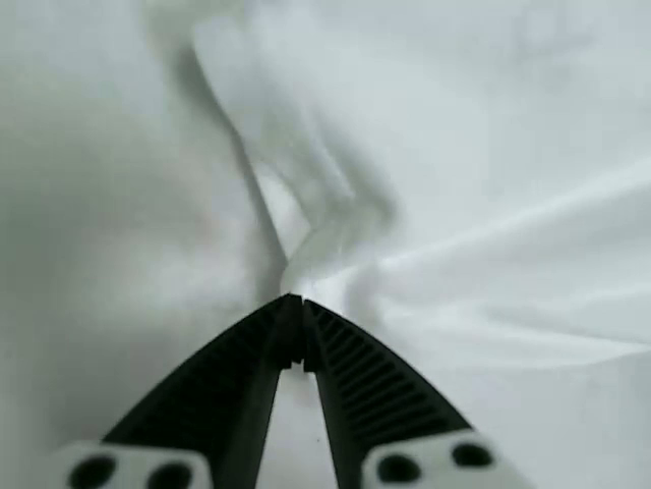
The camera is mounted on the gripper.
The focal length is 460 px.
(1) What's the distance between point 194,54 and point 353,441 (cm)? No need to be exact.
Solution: 11
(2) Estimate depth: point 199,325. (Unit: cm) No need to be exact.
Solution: 17
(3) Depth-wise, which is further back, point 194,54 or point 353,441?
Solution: point 194,54
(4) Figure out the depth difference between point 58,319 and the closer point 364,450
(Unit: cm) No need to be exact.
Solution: 8
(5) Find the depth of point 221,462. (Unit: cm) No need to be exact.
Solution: 8
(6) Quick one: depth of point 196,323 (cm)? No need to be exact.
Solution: 16
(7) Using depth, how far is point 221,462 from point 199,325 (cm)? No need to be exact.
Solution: 9
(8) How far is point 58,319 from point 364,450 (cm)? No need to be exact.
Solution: 12
